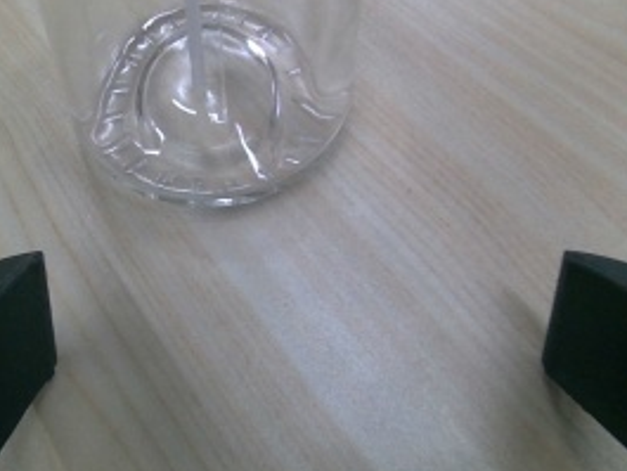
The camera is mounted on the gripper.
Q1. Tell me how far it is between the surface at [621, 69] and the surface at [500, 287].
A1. The distance separating the surface at [621, 69] and the surface at [500, 287] is roughly 0.072m.

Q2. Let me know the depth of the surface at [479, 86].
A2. The surface at [479, 86] is at a depth of 0.132m.

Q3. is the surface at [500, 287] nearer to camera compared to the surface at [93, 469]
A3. No.

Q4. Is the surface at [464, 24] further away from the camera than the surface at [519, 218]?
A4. Yes.

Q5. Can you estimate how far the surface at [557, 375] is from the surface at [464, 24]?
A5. As the crow flies, the surface at [464, 24] to the surface at [557, 375] is 0.092m.

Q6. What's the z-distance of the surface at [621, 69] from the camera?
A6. The surface at [621, 69] lies at roughly 0.139m from the camera.

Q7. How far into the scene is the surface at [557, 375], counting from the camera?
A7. Looking through the camera, the surface at [557, 375] is about 0.098m away.

